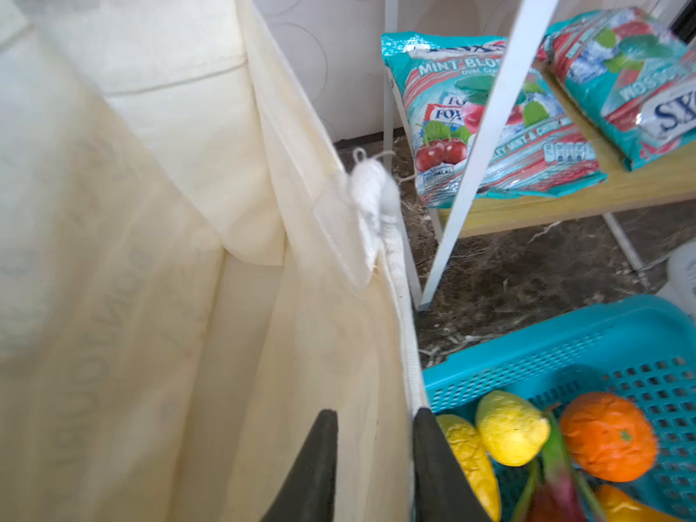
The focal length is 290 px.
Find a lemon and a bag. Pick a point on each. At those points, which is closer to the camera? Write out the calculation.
Lemon: pixel (514, 428), depth: about 24.9 cm
Bag: pixel (543, 162), depth: about 19.8 cm
Depths: 19.8 < 24.9
Closer: bag
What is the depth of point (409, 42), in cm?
24.3
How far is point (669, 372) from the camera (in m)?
0.248
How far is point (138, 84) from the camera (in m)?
0.131
